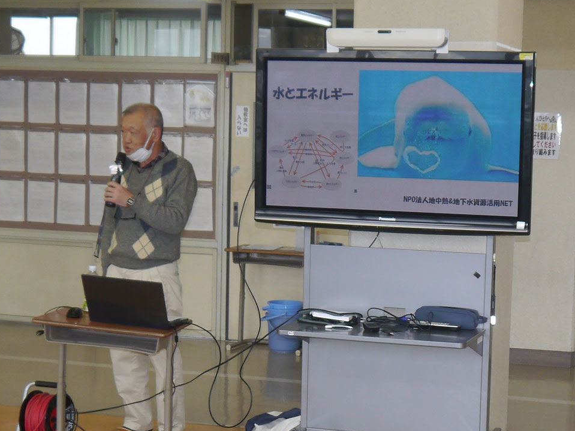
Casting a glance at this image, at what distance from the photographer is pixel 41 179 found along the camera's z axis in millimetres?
8202

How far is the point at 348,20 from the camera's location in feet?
24.5

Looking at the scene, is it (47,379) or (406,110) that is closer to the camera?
(406,110)

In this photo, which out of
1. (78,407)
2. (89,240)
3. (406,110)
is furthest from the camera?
(89,240)

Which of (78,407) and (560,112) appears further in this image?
(560,112)

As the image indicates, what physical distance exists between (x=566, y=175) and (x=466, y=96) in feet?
9.02

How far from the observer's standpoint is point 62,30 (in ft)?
26.5

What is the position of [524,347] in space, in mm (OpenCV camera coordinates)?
(1650, 920, 7094)

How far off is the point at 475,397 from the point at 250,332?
11.2 feet

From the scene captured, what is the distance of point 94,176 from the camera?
8.06m

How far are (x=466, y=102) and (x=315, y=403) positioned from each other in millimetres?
1547

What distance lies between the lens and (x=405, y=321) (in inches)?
177

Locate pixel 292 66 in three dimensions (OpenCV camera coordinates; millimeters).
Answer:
(27, -657, 4664)

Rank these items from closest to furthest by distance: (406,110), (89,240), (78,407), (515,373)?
1. (406,110)
2. (78,407)
3. (515,373)
4. (89,240)

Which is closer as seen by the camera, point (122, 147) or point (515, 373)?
point (515, 373)

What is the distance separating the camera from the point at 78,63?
316 inches

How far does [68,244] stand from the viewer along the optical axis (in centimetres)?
814

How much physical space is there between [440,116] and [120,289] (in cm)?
156

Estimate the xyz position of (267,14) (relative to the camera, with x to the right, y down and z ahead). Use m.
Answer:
(-0.14, -1.45, 7.64)

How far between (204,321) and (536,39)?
10.3 ft

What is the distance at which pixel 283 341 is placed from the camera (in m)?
7.29

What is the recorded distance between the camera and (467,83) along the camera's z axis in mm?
4416

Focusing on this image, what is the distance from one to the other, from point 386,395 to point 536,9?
338 centimetres
